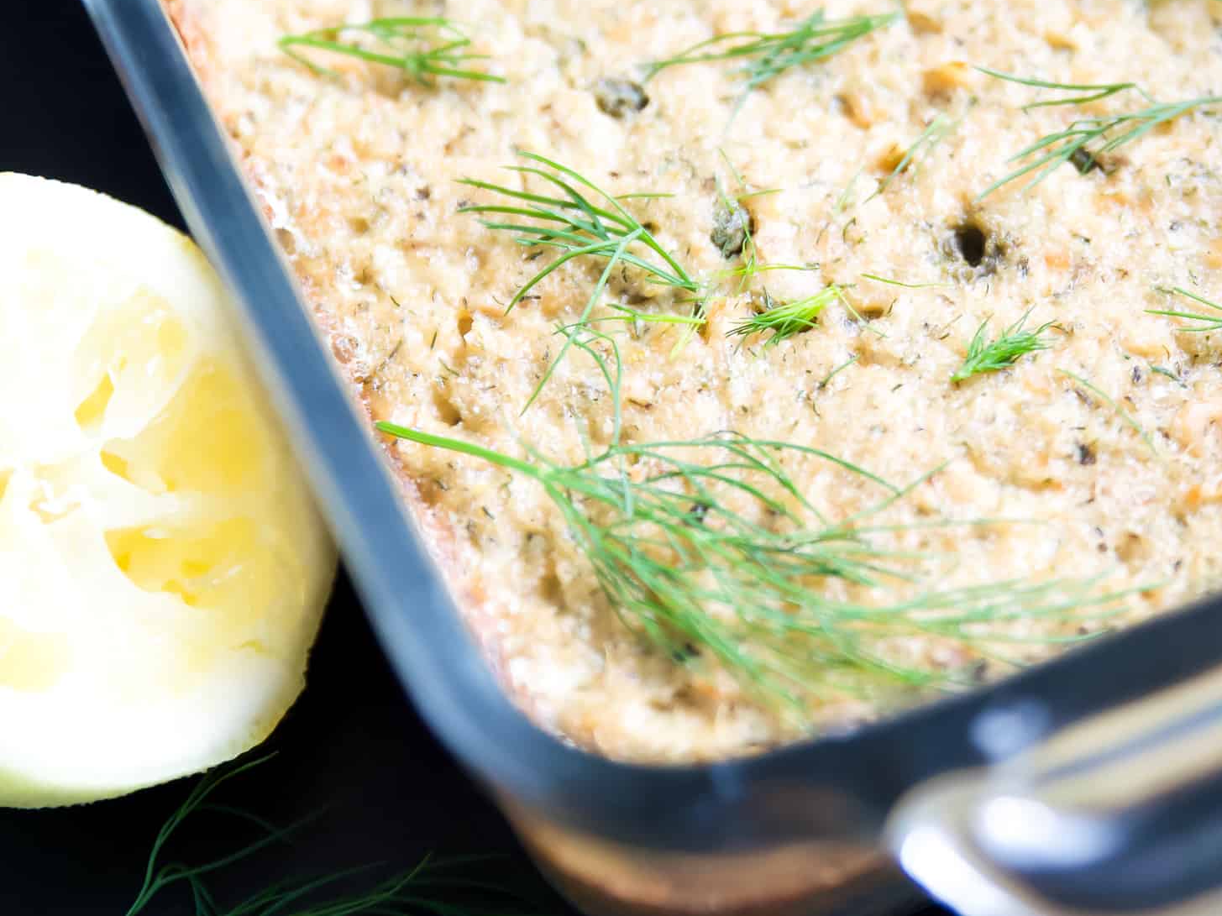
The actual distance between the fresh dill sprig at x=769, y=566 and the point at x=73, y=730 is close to 7.2 cm.
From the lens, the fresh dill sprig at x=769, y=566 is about 23.7 cm away.
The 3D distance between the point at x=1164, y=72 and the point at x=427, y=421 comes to 9.4 cm.
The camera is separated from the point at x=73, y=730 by 24.1 cm.
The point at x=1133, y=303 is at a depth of 25.8 cm.
